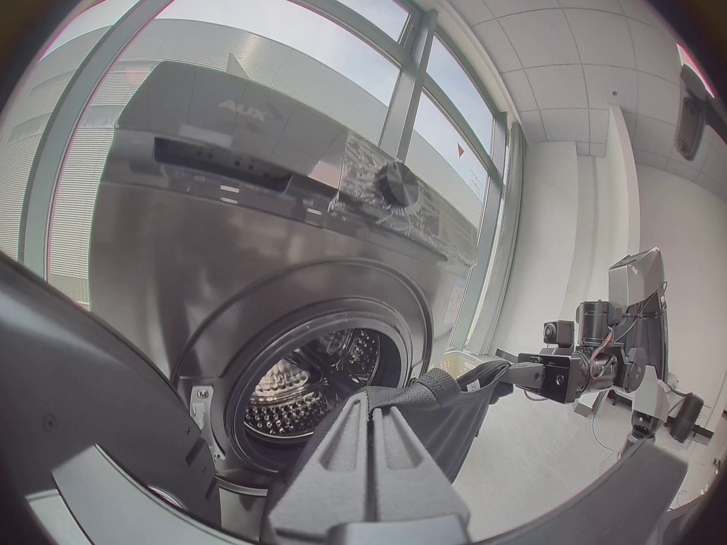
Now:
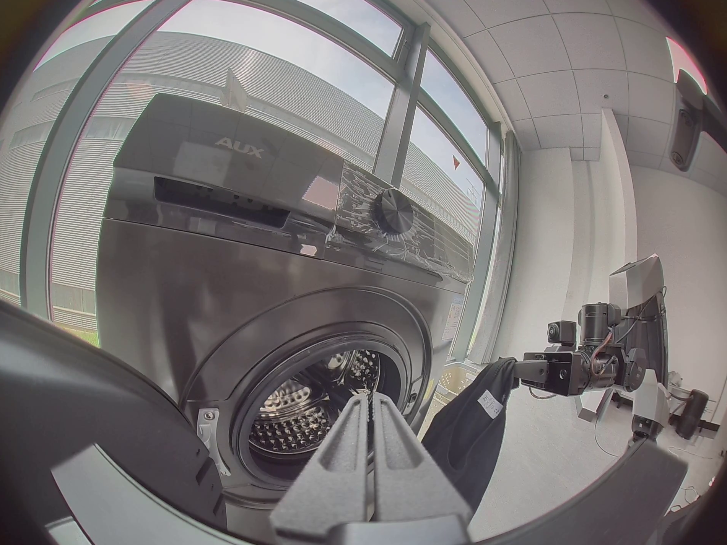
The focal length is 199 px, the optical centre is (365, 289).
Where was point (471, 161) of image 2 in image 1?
[476, 149]
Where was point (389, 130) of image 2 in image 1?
[393, 116]
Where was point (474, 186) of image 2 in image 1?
[477, 177]
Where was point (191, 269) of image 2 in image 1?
[187, 233]
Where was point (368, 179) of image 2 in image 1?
[373, 150]
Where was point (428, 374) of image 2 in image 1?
[428, 359]
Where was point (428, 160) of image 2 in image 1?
[431, 148]
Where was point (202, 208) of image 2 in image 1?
[202, 170]
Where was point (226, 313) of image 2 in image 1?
[223, 281]
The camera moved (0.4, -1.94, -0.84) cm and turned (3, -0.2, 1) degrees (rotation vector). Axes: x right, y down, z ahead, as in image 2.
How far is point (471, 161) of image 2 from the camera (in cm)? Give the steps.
Match in image 1: (476, 149)
Lens distortion: too large to triangulate
Estimated depth ≈ 150.5 cm
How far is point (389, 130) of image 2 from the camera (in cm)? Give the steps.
Match in image 1: (393, 116)
Lens distortion: too large to triangulate
Estimated depth ≈ 94.6 cm
